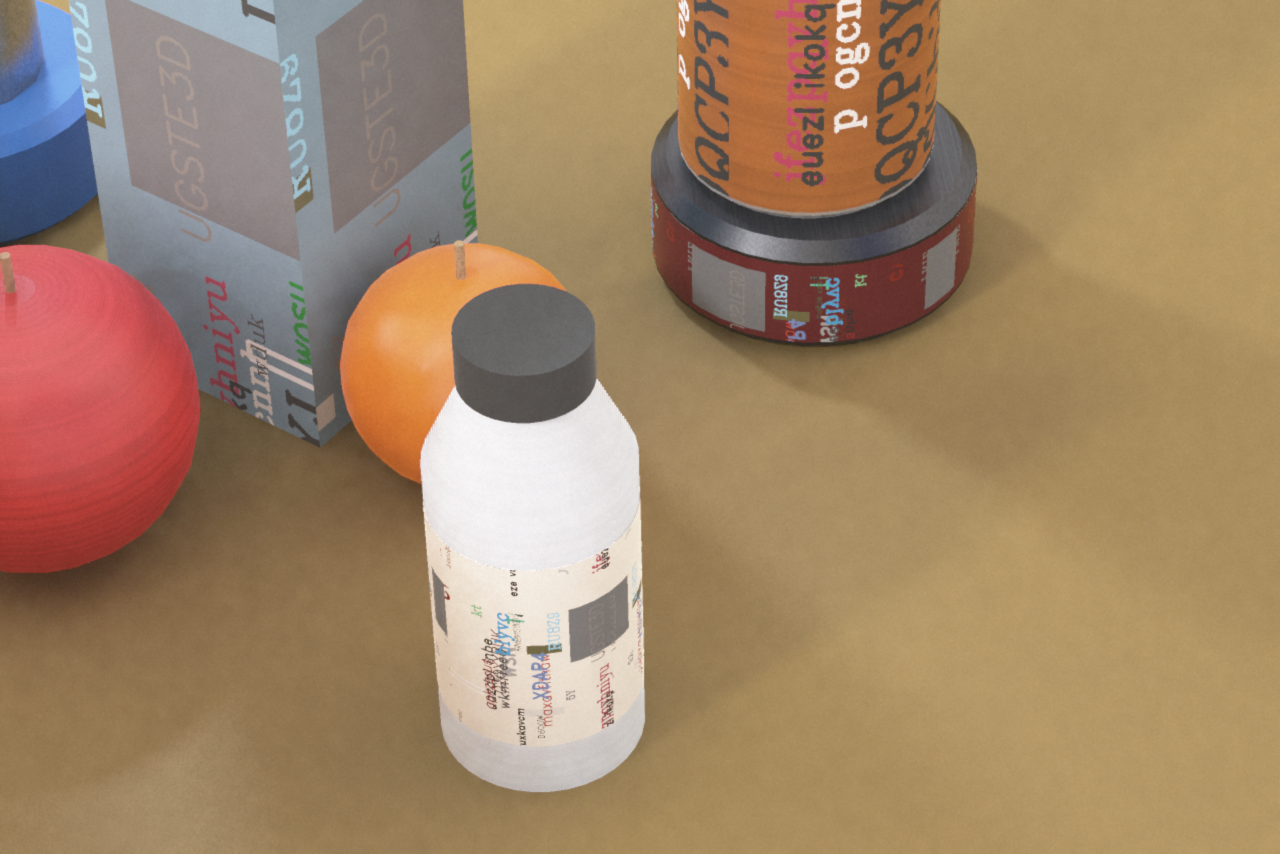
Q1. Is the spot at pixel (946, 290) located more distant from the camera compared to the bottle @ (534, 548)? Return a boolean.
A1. true

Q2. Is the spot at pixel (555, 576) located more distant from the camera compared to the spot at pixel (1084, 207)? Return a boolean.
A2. false

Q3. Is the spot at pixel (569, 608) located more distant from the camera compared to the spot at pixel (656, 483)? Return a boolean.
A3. false

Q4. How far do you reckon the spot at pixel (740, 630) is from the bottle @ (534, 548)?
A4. 10.1 cm

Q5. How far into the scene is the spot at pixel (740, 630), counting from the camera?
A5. 81.6 cm

